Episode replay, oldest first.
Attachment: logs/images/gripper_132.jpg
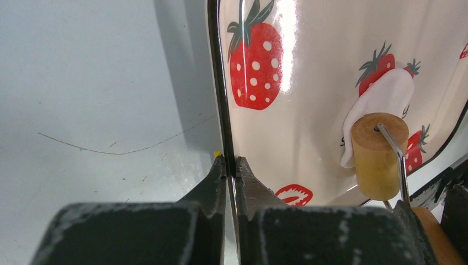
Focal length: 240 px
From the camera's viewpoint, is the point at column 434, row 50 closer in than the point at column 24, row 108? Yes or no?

No.

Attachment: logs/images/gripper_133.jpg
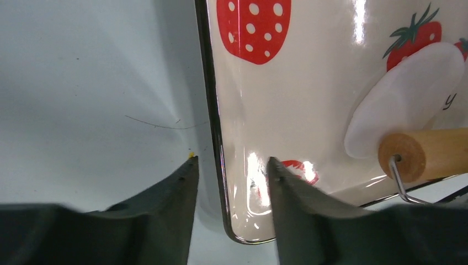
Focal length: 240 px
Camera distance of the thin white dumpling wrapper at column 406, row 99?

Around 0.197 metres.

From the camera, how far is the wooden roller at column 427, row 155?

Around 0.171 metres.

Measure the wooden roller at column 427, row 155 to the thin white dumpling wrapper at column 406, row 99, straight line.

Around 0.051 metres.

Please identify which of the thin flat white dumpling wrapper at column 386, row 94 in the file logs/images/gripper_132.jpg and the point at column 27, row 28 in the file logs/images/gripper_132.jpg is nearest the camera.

The point at column 27, row 28 in the file logs/images/gripper_132.jpg.

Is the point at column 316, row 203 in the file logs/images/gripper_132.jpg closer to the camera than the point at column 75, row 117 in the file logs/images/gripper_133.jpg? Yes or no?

No.

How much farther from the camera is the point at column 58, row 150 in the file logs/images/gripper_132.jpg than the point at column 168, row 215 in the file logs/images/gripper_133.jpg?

0.031 metres.

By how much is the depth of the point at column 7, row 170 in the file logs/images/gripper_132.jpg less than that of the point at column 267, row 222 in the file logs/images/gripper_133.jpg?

0.132 metres.

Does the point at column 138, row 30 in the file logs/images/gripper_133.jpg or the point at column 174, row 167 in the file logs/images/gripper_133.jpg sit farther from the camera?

The point at column 174, row 167 in the file logs/images/gripper_133.jpg.

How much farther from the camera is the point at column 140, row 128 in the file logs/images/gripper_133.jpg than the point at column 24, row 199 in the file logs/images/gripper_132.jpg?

0.031 metres.

